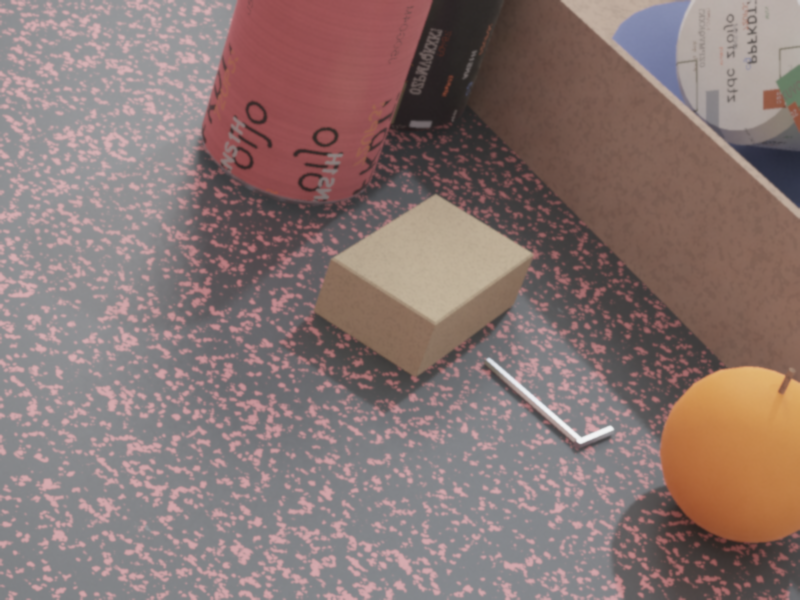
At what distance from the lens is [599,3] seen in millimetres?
1105

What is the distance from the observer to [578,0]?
3.611 ft

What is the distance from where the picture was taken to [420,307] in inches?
31.17

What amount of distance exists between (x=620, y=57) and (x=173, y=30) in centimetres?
20.4

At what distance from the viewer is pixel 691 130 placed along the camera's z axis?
86.9 centimetres

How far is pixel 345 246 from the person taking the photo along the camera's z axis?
0.86 meters

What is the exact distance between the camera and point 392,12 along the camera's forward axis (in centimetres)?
82.4

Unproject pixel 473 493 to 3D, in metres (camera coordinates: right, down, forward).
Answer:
(0.026, 0.068, 0.756)

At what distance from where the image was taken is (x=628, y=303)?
887 mm

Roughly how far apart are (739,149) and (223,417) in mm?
361

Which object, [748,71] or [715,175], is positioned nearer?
[715,175]

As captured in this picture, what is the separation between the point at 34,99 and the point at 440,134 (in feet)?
0.60

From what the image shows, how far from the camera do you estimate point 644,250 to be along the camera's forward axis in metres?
0.90

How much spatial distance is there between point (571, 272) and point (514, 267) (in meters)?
0.07

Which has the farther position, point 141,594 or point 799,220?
point 799,220

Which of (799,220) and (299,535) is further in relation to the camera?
(799,220)

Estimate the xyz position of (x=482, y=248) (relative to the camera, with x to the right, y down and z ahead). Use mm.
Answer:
(32, -20, 837)
